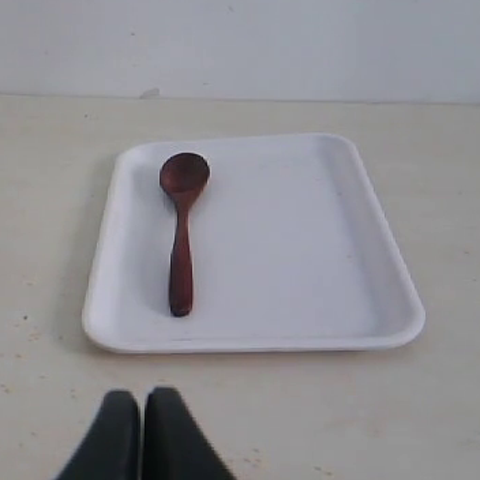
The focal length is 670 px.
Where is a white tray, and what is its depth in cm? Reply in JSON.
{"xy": [302, 269], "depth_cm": 44.0}
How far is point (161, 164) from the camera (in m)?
0.57
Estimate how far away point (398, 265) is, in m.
0.42
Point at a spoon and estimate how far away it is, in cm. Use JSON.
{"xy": [186, 169], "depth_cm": 52.9}
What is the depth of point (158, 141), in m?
0.61
